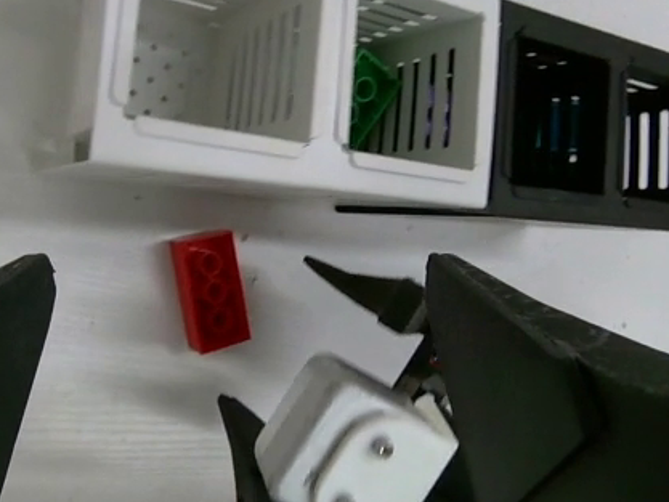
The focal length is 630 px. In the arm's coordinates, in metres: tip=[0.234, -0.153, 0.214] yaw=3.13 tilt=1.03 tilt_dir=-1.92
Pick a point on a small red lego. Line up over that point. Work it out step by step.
Small red lego: pixel (210, 287)
Spot straight below the gripper: (61, 251)
Gap right in the image ≈ 0.077 m
Gap up in the image ≈ -0.022 m
Image right, in the arm's axes = (cos(yaw), sin(yaw)) = (cos(3.13), sin(3.13)) = (-1.000, 0.012)
Image up, in the arm's axes = (-sin(yaw), cos(yaw)) = (-0.012, -1.000)
Move = gap right × image right + gap up × image up = 0.077 × (-1.000, 0.012) + (-0.022) × (-0.012, -1.000) = (-0.077, 0.023) m
Target = tip + move = (0.234, -0.153) + (-0.077, 0.023) = (0.157, -0.130) m
Length of the move = √((-0.077)² + 0.023²) = 0.080 m
Lined up before the move (within 0.02 m)? 0.080 ≥ 0.02, so no
